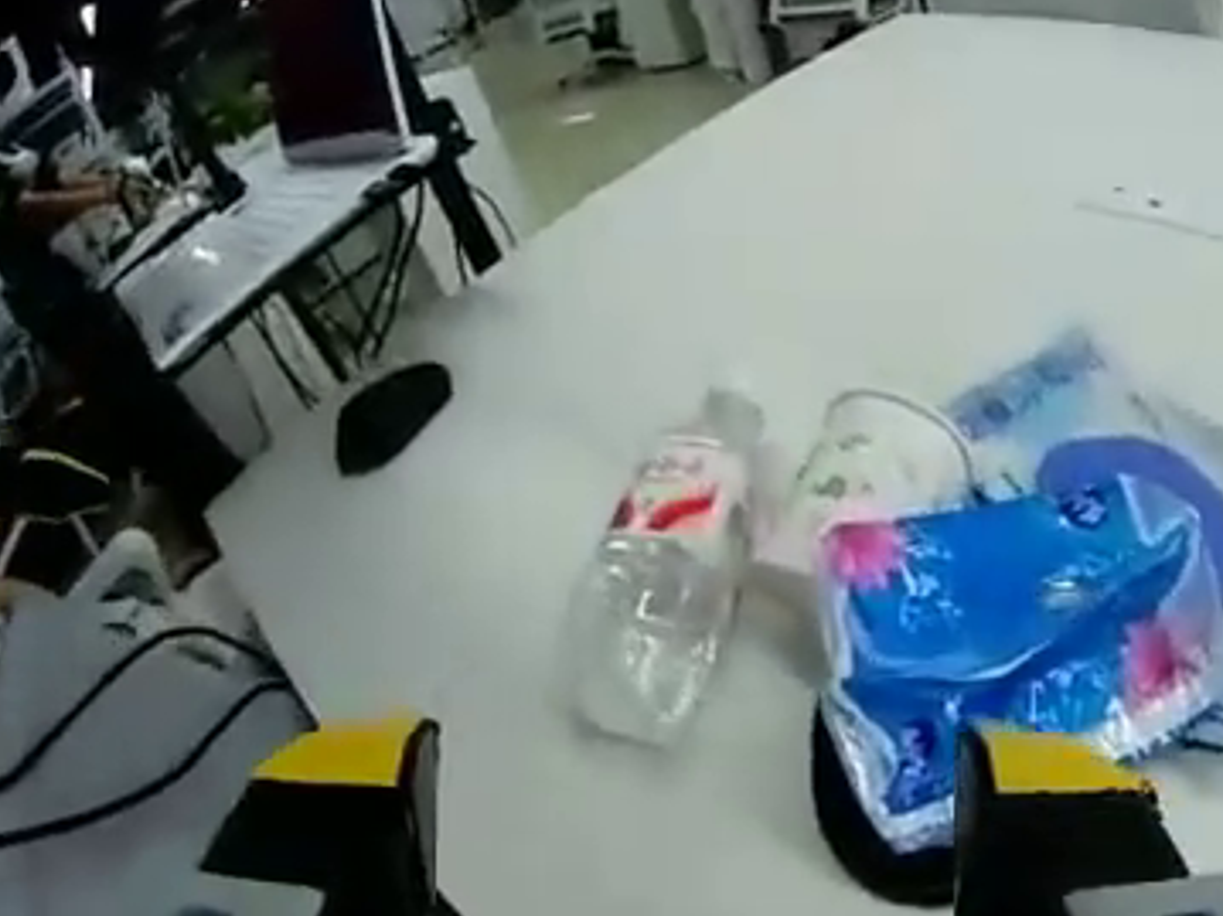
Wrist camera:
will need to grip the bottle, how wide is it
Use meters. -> 0.055
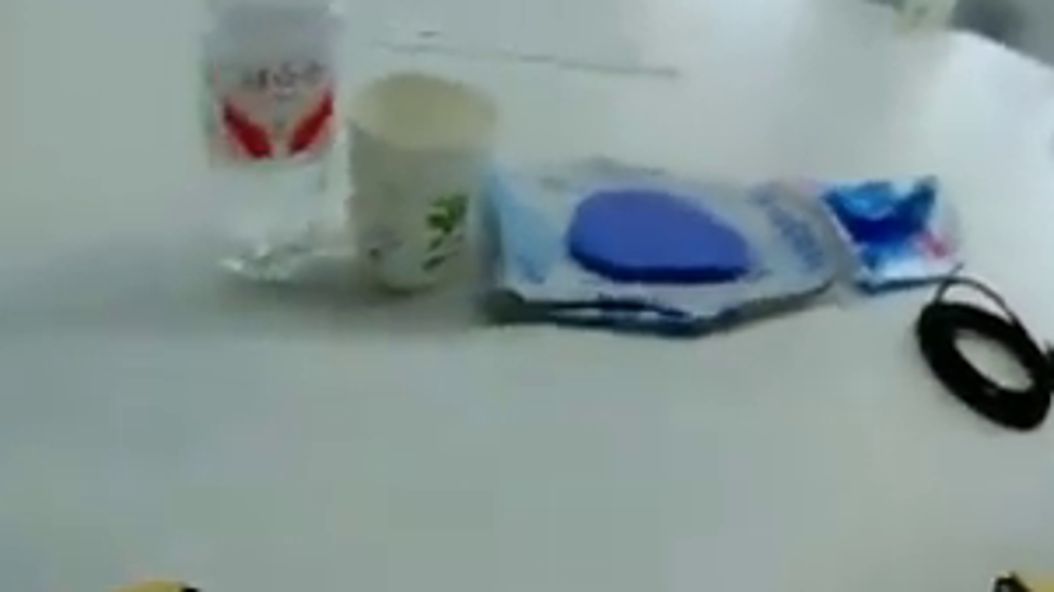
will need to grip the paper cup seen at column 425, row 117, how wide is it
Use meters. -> 0.054
